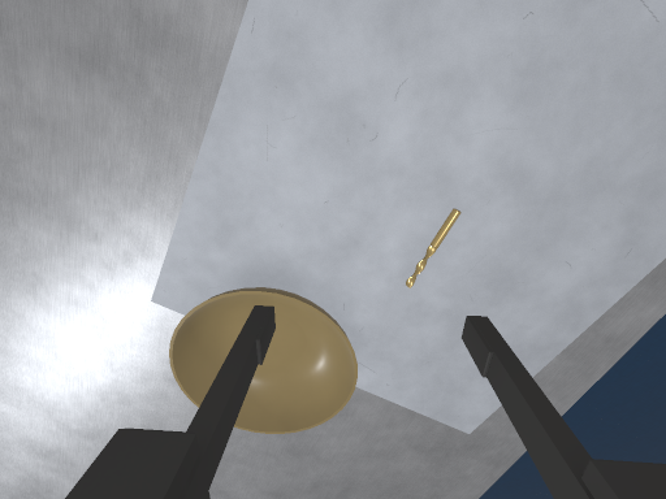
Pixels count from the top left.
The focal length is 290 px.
Q: I want to know how far pixel 459,53 is from the camera.
A) 11 centimetres B) 21 centimetres C) 5 centimetres D) 3 centimetres
A: B)
Q: Is pixel 519,102 nearer the camera than pixel 627,298, or is it the reverse?
A) pixel 519,102 B) pixel 627,298
A: A)
Q: Find the real distance, not the image one, between pixel 234,1 and the bowl seen at 290,369.
A) 63 centimetres B) 34 centimetres C) 18 centimetres D) 10 centimetres
A: B)
Q: Which one is deeper in the image, pixel 422,95 or the bowl seen at 290,369?
A) pixel 422,95 B) the bowl seen at 290,369
A: B)
Q: Q: distance between pixel 422,95 and pixel 644,143?
A) 18 centimetres B) 5 centimetres C) 2 centimetres D) 9 centimetres
A: A)
Q: What's the camera depth reading for pixel 234,1?
A) 10 centimetres B) 20 centimetres
A: B)
Q: How far is pixel 644,143 from where the picture was taken?
A) 36 centimetres B) 23 centimetres
A: B)
Q: How far away does pixel 171,306 sit from the point where this was shot?
A) 31 centimetres B) 15 centimetres C) 7 centimetres
A: A)
